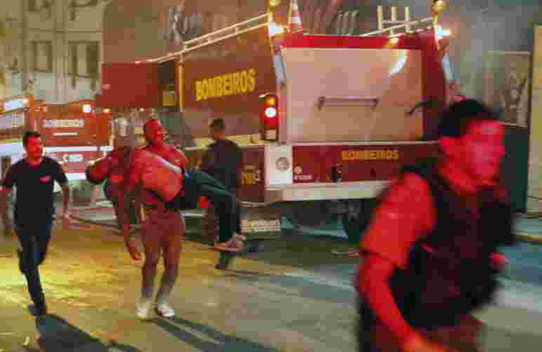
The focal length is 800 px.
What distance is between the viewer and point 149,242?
7.05 meters

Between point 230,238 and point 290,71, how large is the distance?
2463mm

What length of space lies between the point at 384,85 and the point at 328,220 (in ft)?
7.16

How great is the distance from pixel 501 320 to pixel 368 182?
14.0 feet

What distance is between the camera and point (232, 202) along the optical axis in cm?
924

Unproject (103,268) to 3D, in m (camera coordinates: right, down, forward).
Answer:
(-2.23, 1.24, 10.54)

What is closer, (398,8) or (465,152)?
(465,152)

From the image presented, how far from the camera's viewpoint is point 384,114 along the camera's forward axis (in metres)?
11.3

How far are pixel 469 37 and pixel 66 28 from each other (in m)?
29.5

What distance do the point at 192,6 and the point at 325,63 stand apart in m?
20.9

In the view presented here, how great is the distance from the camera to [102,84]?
47.6 ft

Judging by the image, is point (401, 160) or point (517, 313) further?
point (401, 160)

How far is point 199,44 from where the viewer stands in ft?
44.2

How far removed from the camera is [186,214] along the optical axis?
47.2 feet

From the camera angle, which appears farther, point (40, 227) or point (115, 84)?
point (115, 84)

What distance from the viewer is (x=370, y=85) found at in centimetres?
1112

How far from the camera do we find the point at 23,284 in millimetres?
9490

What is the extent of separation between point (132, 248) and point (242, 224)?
378 cm

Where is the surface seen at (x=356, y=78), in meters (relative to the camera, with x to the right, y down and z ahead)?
(1.18, -1.35, 11.04)

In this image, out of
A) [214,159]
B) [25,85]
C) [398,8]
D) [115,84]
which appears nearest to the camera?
[214,159]

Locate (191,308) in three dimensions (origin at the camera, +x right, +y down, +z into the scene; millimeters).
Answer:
(-774, 1293, 7716)

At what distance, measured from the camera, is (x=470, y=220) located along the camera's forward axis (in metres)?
2.94

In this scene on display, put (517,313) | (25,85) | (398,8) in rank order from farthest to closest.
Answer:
(25,85) > (398,8) > (517,313)
